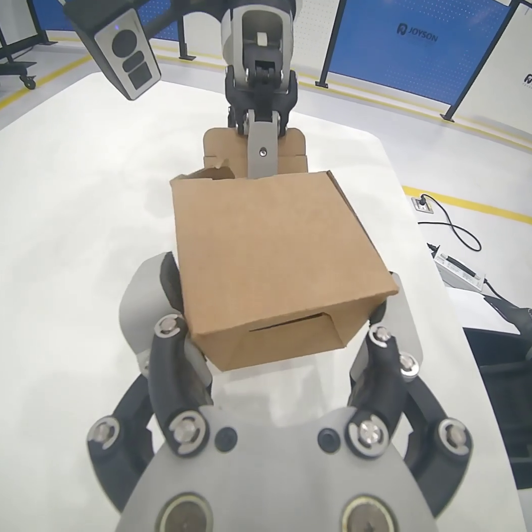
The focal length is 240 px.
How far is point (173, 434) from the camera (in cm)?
5.8
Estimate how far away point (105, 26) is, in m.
0.123
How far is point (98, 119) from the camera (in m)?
0.340
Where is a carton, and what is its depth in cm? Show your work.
Position in the image: (269, 263)
Edge pixels: (181, 279), (378, 254)
Apparent size = sqrt((378 - 181)^2 + (279 - 254)^2) = 199 px
Physical size: about 8.2 cm
Distance = focal length * physical size / apparent size = 240 * 8.2 / 199 = 9.9 cm
